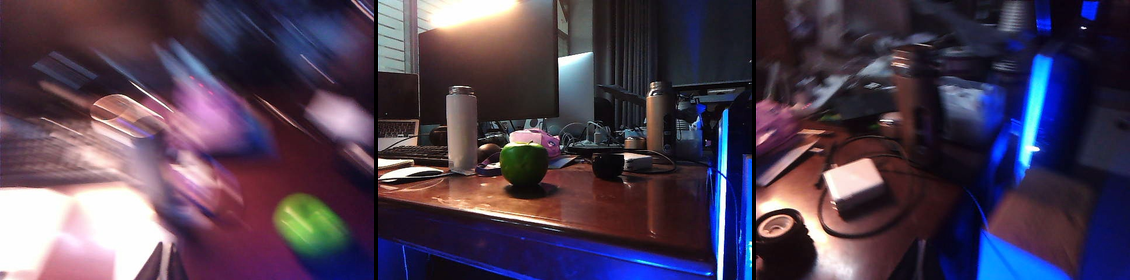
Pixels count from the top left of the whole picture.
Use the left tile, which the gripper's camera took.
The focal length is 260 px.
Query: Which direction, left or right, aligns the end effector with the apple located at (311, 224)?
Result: Right.
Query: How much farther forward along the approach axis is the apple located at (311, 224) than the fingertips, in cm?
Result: 19.2 centimetres.
